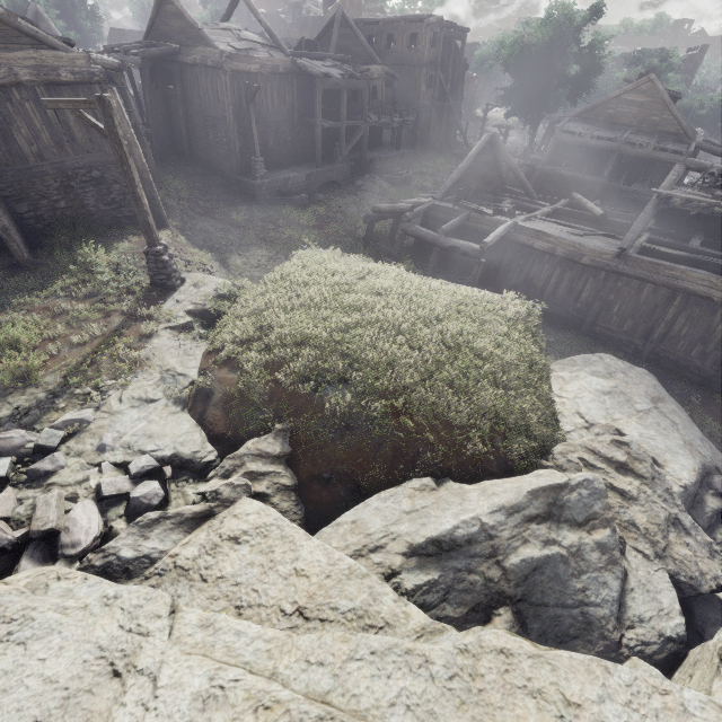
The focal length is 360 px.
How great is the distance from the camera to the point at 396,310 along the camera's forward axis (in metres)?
9.48

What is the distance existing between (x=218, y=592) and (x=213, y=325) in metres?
7.57

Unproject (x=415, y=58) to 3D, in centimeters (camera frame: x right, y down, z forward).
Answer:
(465, -2572, 3066)

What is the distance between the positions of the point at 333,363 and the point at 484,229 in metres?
13.3

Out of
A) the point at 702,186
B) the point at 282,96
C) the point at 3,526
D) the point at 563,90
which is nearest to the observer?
the point at 3,526

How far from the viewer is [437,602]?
5.60m

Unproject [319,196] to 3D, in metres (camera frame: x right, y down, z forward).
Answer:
(-2.73, -10.88, 23.94)

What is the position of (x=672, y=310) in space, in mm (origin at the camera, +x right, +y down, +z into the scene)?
(12036, -1937, 13930)

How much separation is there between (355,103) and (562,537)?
3168 centimetres

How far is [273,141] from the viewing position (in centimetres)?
2395

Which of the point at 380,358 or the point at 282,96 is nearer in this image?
the point at 380,358

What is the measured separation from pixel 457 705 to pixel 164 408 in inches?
277

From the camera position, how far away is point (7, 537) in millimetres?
5316

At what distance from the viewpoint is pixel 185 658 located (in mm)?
4152

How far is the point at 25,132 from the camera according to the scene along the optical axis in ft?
39.0

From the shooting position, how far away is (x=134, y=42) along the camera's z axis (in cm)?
2344

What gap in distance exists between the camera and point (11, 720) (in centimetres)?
373

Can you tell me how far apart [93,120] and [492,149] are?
20.2 m

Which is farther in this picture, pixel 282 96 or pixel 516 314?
pixel 282 96

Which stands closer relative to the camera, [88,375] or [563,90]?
[88,375]

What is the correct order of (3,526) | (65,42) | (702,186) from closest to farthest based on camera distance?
(3,526), (65,42), (702,186)

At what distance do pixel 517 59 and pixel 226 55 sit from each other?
97.9 ft

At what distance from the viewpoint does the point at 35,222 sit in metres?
13.0
